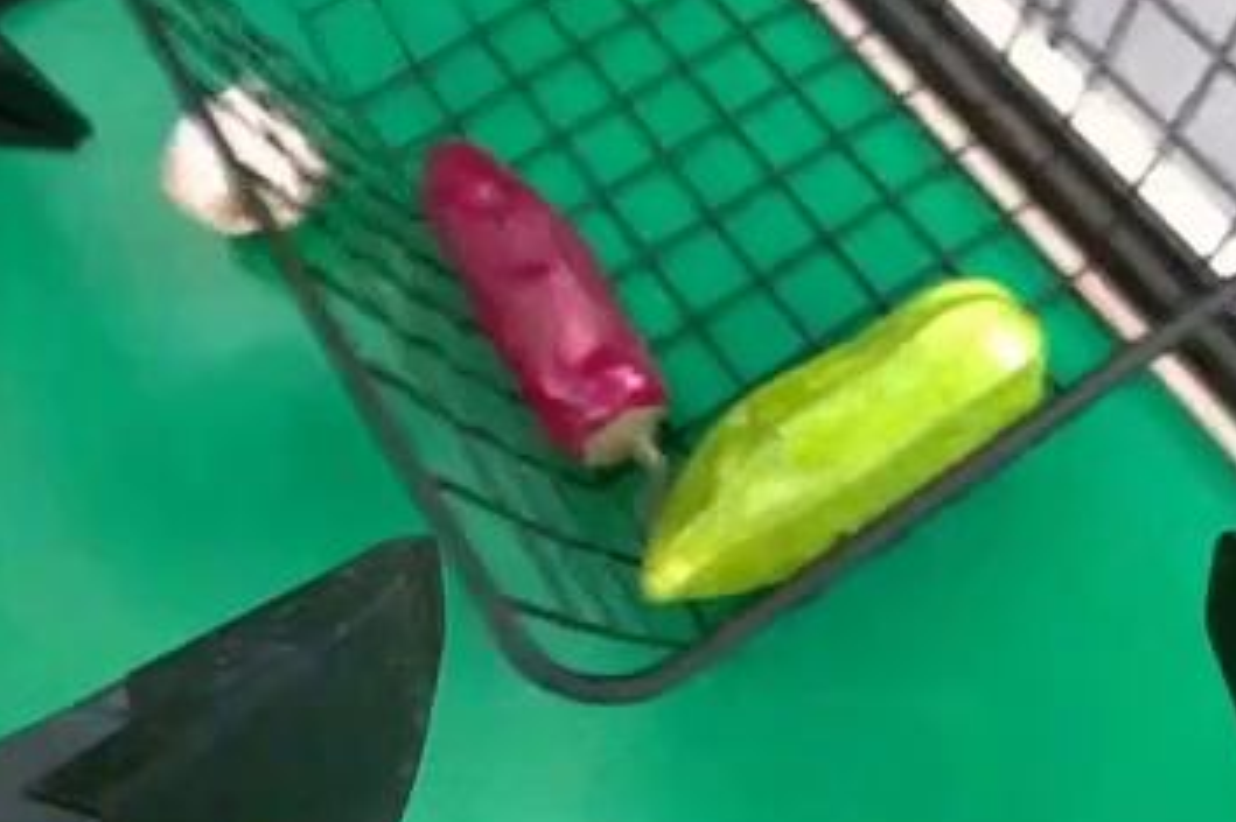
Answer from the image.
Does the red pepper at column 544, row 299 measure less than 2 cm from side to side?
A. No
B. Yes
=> A. No
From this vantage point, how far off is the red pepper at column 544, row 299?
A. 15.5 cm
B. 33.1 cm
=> B. 33.1 cm
